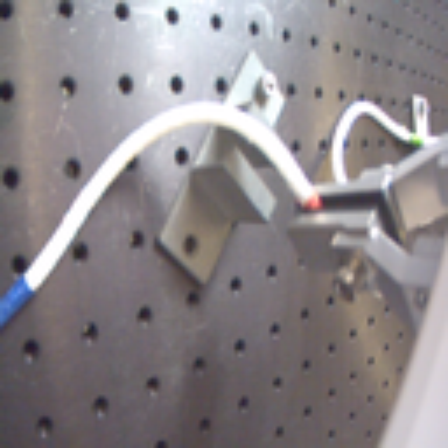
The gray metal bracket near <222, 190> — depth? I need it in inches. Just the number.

6.0

